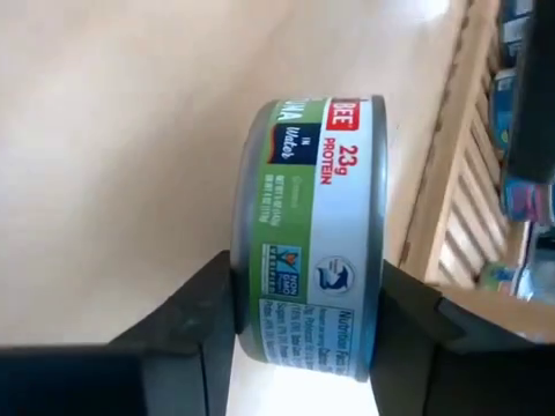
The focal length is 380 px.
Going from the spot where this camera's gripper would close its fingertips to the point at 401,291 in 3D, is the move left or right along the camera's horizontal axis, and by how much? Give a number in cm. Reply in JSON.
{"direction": "right", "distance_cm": 2.3}

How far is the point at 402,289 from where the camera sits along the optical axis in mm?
80

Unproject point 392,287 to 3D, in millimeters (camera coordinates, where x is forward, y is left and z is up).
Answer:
(81, -24, -17)

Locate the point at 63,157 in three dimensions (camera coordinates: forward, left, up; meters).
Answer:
(0.099, 0.059, 0.014)

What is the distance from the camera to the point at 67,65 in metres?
0.099

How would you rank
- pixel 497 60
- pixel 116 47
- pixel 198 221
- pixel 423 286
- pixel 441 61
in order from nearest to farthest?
pixel 423 286, pixel 116 47, pixel 198 221, pixel 441 61, pixel 497 60

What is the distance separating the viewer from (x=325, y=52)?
0.626 ft

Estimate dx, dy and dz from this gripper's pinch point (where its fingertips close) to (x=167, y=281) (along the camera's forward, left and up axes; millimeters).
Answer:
(17, 40, -7)

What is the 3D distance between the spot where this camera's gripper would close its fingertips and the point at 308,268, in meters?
0.027

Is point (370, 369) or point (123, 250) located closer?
point (370, 369)

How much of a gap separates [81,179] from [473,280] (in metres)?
0.370

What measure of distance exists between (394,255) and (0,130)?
0.232 m

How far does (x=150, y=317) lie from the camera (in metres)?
0.065

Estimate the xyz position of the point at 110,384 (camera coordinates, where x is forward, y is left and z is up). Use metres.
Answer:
(0.034, 0.016, -0.017)

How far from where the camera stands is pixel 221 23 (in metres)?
0.140

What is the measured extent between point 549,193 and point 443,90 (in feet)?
0.570

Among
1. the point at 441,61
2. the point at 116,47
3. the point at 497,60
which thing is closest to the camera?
the point at 116,47

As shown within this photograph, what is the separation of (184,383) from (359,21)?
0.215m

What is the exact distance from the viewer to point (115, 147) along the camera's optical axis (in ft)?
0.363

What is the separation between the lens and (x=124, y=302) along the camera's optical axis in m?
0.115

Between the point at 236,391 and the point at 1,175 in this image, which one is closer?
the point at 1,175

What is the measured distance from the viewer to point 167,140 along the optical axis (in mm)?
124

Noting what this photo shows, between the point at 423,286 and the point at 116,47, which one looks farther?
the point at 116,47

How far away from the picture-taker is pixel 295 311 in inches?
3.39

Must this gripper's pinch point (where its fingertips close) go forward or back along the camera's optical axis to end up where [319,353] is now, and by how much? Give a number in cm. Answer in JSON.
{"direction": "back", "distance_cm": 2.0}

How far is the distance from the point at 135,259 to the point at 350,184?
2.89 inches

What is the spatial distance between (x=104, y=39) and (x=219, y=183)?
6.1cm
